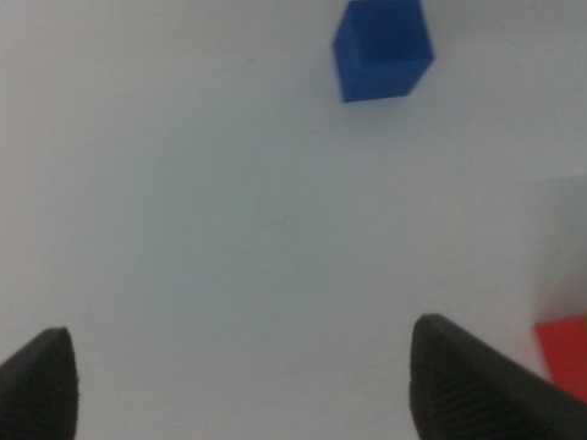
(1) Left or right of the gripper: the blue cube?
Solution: right
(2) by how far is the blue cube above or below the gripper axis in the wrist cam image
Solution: 3.5 cm up
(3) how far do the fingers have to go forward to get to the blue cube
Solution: about 28.7 cm
